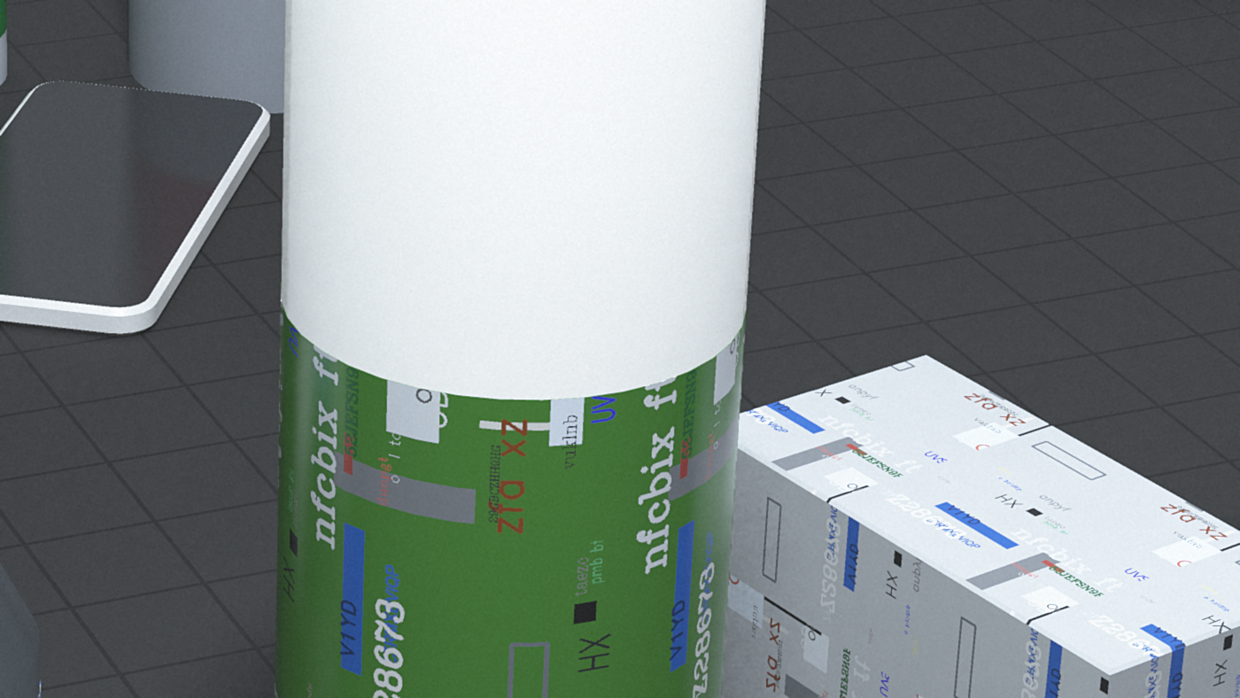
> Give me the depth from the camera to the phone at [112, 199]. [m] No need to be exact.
Looks like 1.24 metres.
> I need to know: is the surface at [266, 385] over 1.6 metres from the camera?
Nope.
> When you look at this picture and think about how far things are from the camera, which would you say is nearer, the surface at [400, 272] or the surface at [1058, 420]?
The surface at [400, 272] is in front.
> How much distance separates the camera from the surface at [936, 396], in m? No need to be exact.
Roughly 1.01 metres.
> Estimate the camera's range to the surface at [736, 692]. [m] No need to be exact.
1.01 metres from the camera.
